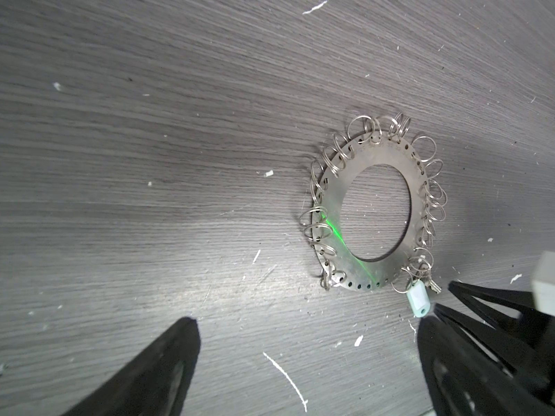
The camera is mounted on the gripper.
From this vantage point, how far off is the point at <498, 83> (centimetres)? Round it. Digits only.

24

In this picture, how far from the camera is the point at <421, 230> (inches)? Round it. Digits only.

9

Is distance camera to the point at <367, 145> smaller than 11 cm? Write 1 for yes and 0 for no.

0

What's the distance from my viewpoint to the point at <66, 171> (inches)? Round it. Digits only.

5

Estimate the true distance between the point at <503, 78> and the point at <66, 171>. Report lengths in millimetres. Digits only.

418

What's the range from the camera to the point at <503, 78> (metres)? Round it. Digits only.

0.24

